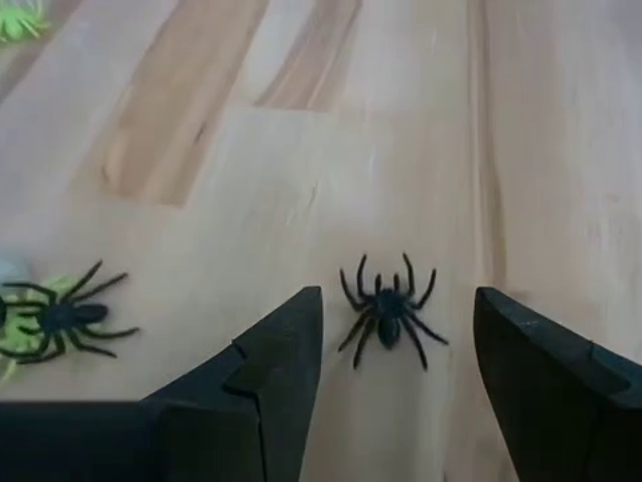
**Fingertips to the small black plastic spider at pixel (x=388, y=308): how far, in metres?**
My estimate: 0.015 metres.

